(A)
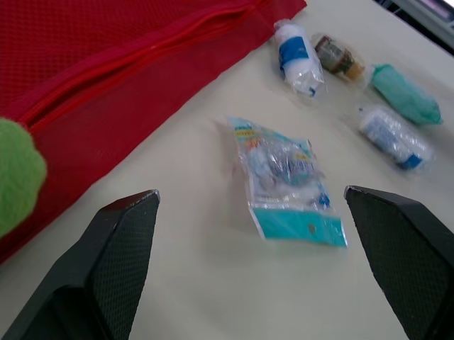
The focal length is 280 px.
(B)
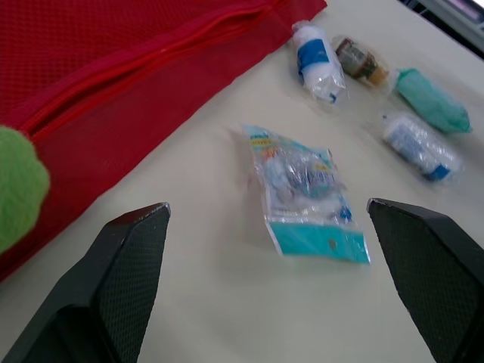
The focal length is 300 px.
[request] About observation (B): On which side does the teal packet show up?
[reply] right
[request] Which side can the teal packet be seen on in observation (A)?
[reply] right
